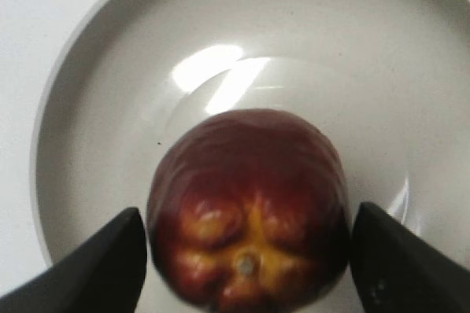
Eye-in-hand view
In the gripper's frame, the plate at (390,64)'s up/down displacement from the approach line is 0.041 metres up.
With respect to the fingers, the plate is located on the right.
To touch the apple, the robot must shift its gripper 0.001 metres to the left, 0.022 metres up and 0.018 metres back.
In the gripper's forward direction, the gap from the tips to the plate measures 0.063 metres.
